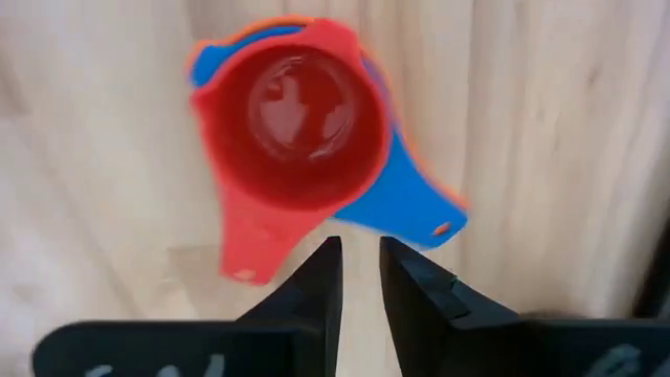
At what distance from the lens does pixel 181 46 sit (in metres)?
0.18

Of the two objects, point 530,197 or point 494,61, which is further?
point 530,197

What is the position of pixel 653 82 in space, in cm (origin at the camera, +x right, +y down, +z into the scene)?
(17.3, -5.8, 18.1)

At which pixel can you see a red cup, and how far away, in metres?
[298, 116], 0.176 metres

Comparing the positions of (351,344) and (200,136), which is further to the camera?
(351,344)

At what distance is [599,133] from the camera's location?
194 mm

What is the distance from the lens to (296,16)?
171 mm

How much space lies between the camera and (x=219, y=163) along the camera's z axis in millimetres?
141

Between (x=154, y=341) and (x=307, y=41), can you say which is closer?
(x=154, y=341)

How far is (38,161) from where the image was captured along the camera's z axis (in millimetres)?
212

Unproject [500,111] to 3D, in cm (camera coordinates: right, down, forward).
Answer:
(9.5, -4.5, 19.0)

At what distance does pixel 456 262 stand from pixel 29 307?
337 millimetres

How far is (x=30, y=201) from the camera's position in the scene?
8.87 inches

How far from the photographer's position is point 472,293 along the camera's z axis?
0.07 metres

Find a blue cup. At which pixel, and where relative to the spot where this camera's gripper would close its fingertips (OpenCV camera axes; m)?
[403,204], offset (0.024, -0.012, 0.054)

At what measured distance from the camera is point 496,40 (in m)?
0.17

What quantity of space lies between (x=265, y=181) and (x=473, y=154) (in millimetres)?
125

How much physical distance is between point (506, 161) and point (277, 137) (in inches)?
5.36

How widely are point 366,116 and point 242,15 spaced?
0.08 m
